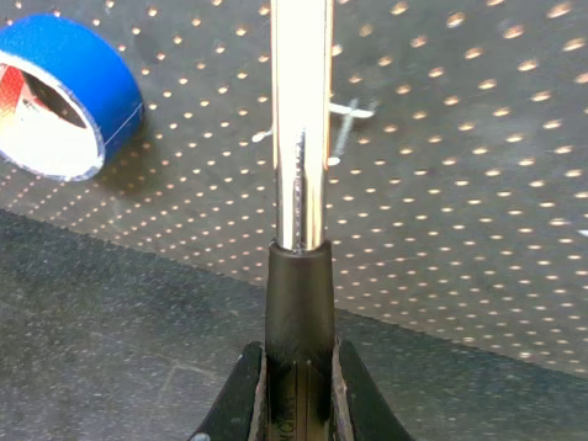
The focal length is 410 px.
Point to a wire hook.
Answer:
(350, 110)

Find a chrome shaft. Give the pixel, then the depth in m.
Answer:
(302,145), 0.075 m

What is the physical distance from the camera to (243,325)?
38.3 cm

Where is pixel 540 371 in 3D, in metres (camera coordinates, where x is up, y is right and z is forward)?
(-0.139, 0.228, 0.366)

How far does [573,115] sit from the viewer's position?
19.3 cm

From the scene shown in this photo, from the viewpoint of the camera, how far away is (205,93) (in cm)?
24.9

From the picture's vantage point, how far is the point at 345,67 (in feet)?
0.685

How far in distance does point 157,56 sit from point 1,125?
0.115m

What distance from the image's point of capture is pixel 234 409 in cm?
6.8

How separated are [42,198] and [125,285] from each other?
12.0 centimetres

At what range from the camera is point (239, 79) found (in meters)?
0.235

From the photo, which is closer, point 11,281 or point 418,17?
point 418,17

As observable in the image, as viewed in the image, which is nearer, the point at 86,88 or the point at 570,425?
the point at 86,88

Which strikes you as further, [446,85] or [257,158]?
[257,158]

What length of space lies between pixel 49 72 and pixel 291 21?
0.653ft

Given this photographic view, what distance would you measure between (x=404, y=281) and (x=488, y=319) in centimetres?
8.1

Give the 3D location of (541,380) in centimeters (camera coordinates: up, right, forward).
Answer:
(-14.6, 22.6, 36.2)

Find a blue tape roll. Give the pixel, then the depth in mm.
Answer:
(41, 99), 282 mm

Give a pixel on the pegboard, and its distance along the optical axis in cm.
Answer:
[522, 184], 23.0 cm

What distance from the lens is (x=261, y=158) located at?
10.86 inches

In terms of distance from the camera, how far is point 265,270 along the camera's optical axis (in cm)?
38.3
